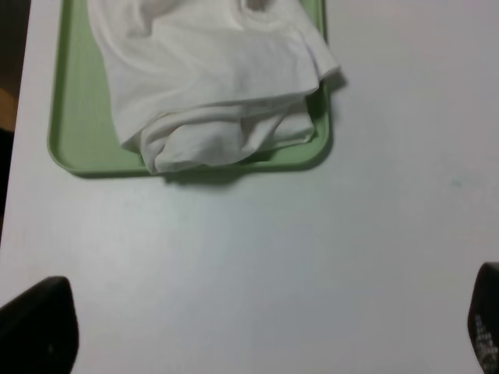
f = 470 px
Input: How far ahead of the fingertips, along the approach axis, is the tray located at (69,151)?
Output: 322 mm
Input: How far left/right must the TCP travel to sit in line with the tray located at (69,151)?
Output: 174 mm to the left
